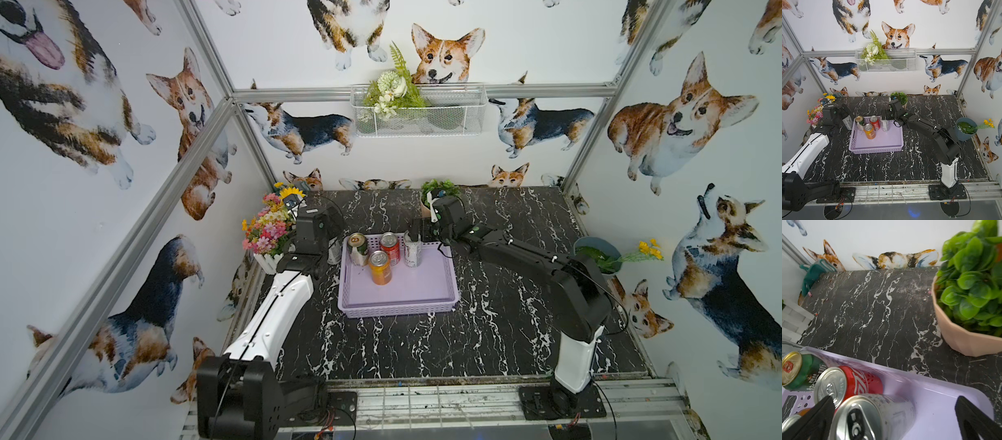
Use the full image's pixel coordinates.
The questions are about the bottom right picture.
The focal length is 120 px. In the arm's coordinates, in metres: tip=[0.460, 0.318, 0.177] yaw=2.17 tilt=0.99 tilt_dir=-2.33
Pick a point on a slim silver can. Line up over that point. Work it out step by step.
Slim silver can: at (869, 415)
Where the gripper would land: (921, 402)
Error right in the image ≈ -0.030 m
Error up in the image ≈ -0.011 m
Image right, in the arm's axes = (cos(yaw), sin(yaw)) = (cos(2.17), sin(2.17)) = (-0.564, 0.826)
Image up, in the arm's axes = (-sin(yaw), cos(yaw)) = (-0.826, -0.564)
Move = error right × image right + error up × image up = -0.030 × (-0.564, 0.826) + (-0.011) × (-0.826, -0.564) = (0.026, -0.019) m
New position = tip + move = (0.460, 0.318) + (0.026, -0.019) = (0.486, 0.299) m
Length of the move = √(0.026² + (-0.019)²) = 0.032 m
Lined up to begin with (within 0.02 m)? 0.032 ≥ 0.02, so no
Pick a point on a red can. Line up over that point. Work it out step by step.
Red can: at (857, 382)
Where the gripper would land: (921, 402)
Error right in the image ≈ -0.080 m
Error up in the image ≈ 0.023 m
Image right, in the arm's axes = (cos(yaw), sin(yaw)) = (cos(2.17), sin(2.17)) = (-0.564, 0.826)
Image up, in the arm's axes = (-sin(yaw), cos(yaw)) = (-0.826, -0.564)
Move = error right × image right + error up × image up = -0.080 × (-0.564, 0.826) + 0.023 × (-0.826, -0.564) = (0.026, -0.079) m
New position = tip + move = (0.460, 0.318) + (0.026, -0.079) = (0.486, 0.239) m
Length of the move = √(0.026² + (-0.079)²) = 0.083 m
Lined up to begin with (within 0.02 m)? 0.083 ≥ 0.02, so no
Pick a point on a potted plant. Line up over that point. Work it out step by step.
Potted plant: at (991, 338)
Where the gripper would land: (921, 402)
Error right in the image ≈ 0.090 m
Error up in the image ≈ 0.054 m
Image right, in the arm's axes = (cos(yaw), sin(yaw)) = (cos(2.17), sin(2.17)) = (-0.564, 0.826)
Image up, in the arm's axes = (-sin(yaw), cos(yaw)) = (-0.826, -0.564)
Move = error right × image right + error up × image up = 0.090 × (-0.564, 0.826) + 0.054 × (-0.826, -0.564) = (-0.095, 0.044) m
New position = tip + move = (0.460, 0.318) + (-0.095, 0.044) = (0.365, 0.362) m
Length of the move = √((-0.095)² + 0.044²) = 0.105 m
Lined up to begin with (within 0.02 m)? 0.105 ≥ 0.02, so no
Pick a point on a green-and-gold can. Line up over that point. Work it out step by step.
Green-and-gold can: at (799, 370)
Where the gripper would land: (921, 402)
Error right in the image ≈ -0.185 m
Error up in the image ≈ 0.041 m
Image right, in the arm's axes = (cos(yaw), sin(yaw)) = (cos(2.17), sin(2.17)) = (-0.564, 0.826)
Image up, in the arm's axes = (-sin(yaw), cos(yaw)) = (-0.826, -0.564)
Move = error right × image right + error up × image up = -0.185 × (-0.564, 0.826) + 0.041 × (-0.826, -0.564) = (0.070, -0.176) m
New position = tip + move = (0.460, 0.318) + (0.070, -0.176) = (0.530, 0.142) m
Length of the move = √(0.070² + (-0.176)²) = 0.189 m
Lined up to begin with (within 0.02 m)? 0.189 ≥ 0.02, so no
